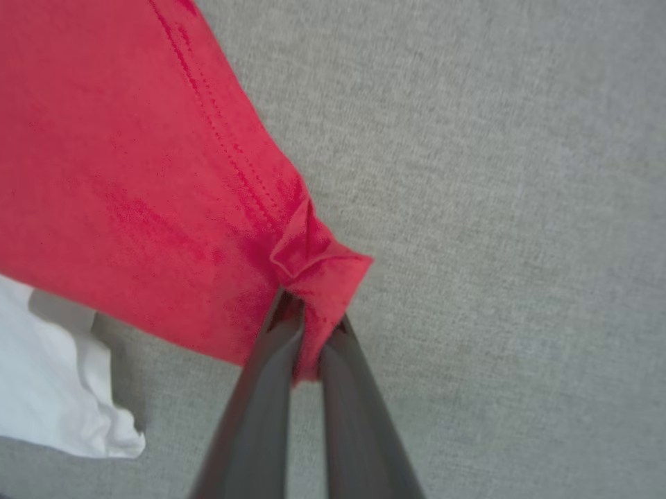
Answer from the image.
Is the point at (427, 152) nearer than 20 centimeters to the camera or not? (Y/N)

Y

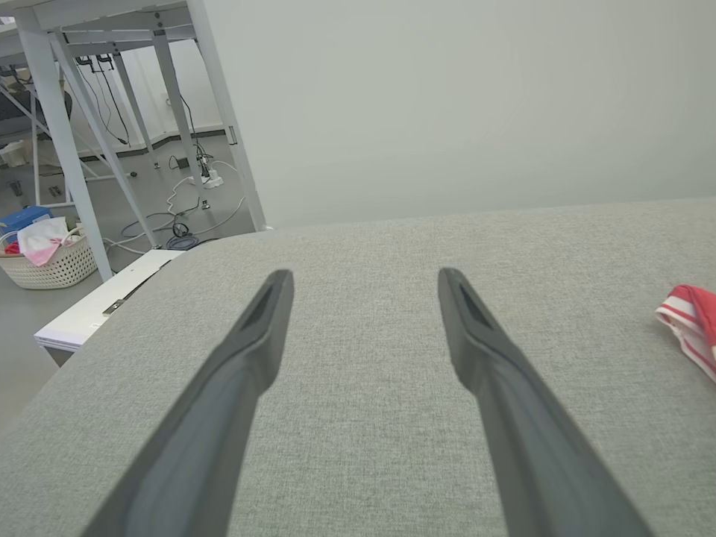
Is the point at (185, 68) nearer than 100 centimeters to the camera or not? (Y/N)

N

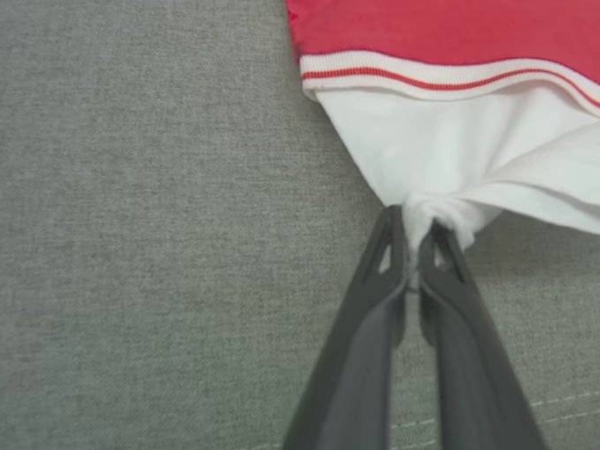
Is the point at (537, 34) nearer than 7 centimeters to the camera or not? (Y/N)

N

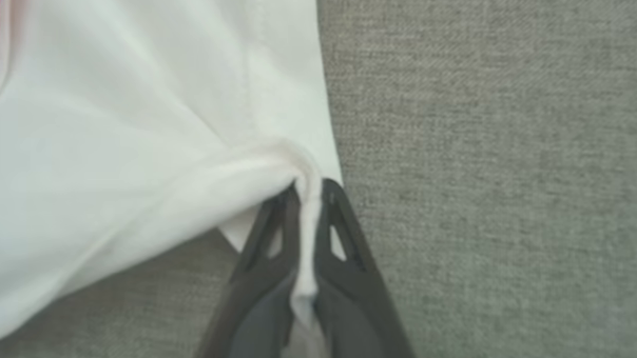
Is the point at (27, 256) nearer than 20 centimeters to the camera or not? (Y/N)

Y

